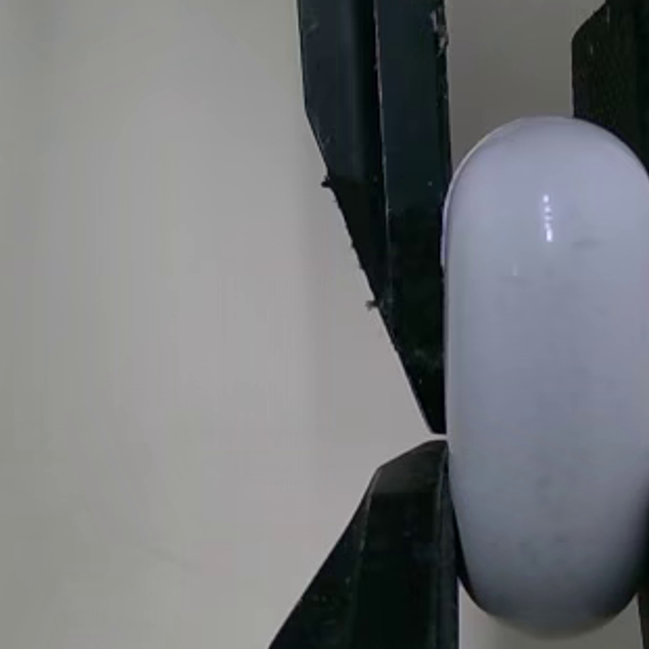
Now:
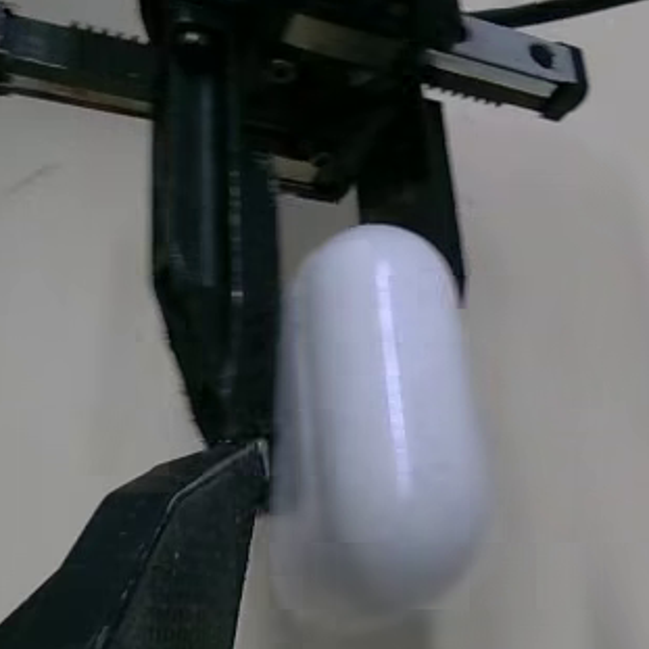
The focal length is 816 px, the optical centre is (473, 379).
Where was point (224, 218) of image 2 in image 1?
moved
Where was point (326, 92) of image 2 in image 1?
out of view
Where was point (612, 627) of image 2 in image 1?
out of view
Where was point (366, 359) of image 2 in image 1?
moved
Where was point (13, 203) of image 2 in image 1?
out of view
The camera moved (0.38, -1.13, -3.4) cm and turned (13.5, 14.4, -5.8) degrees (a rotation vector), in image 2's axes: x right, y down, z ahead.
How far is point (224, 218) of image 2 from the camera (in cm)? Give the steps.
Same point in image 1: it moved, so can't triangulate
Depth ≈ 11.9 cm
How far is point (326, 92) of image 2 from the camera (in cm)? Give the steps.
Same point in image 1: out of view, so can't triangulate
Depth ≈ 14.8 cm
